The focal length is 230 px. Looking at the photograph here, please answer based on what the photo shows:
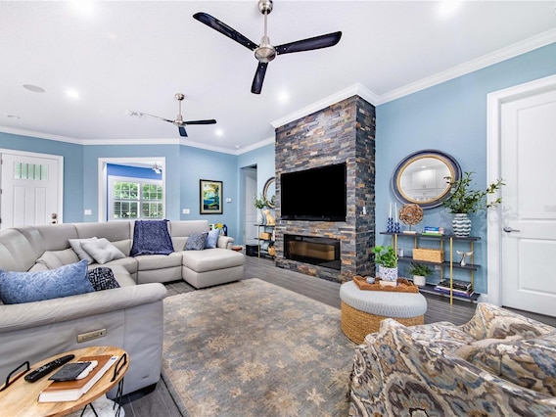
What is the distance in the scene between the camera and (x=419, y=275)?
3297 millimetres

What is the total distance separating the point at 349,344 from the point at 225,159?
567 centimetres

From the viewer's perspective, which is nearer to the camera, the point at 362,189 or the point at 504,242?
the point at 504,242

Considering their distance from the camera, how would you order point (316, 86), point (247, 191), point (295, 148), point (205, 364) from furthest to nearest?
1. point (247, 191)
2. point (295, 148)
3. point (316, 86)
4. point (205, 364)

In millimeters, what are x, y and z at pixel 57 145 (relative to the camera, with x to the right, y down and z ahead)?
(-4981, -1420, 4984)

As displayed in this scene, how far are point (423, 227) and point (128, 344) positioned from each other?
356cm

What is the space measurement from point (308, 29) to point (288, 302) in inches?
116

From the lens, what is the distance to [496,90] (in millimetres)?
2855

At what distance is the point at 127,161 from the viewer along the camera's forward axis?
18.2ft

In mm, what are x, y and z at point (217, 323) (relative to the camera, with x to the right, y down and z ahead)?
(-612, 1145, 2300)

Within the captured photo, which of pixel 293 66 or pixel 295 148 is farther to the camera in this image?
pixel 295 148

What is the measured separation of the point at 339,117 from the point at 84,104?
4.11 meters

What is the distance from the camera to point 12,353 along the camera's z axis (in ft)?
3.40

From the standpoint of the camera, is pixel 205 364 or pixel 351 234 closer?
pixel 205 364

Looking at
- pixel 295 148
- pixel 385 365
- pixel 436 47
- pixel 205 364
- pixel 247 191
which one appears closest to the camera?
pixel 385 365

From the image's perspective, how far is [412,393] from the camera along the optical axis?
0.87m

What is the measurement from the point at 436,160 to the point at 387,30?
176cm

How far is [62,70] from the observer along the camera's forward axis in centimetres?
276

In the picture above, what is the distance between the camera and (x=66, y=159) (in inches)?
200

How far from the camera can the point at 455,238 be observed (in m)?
2.89

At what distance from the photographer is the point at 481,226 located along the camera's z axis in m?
2.95

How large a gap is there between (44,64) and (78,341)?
129 inches

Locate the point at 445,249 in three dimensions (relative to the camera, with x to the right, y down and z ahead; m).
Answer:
(2.18, 0.53, 3.20)
